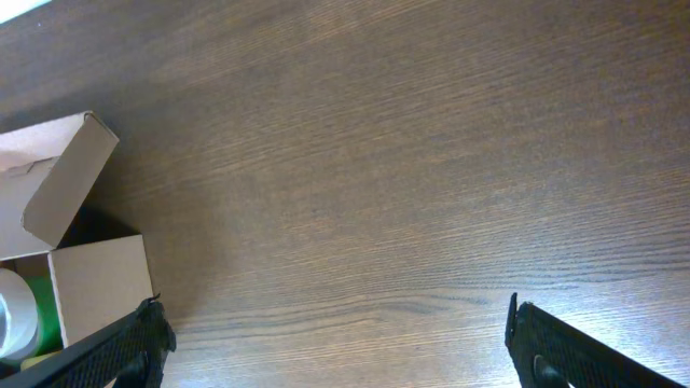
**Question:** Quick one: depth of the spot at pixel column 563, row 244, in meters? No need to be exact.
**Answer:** I'd estimate 0.30 m.

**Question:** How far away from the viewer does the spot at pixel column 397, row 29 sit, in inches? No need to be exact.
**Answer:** Its depth is about 13 in.

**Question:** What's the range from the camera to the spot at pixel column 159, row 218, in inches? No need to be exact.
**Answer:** I'd say 15 in.

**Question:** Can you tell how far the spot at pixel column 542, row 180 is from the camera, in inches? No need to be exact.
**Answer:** That's 12 in.

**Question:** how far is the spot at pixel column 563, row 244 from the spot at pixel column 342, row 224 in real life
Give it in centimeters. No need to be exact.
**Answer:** It's about 20 cm.

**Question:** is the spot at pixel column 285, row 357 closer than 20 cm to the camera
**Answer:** no

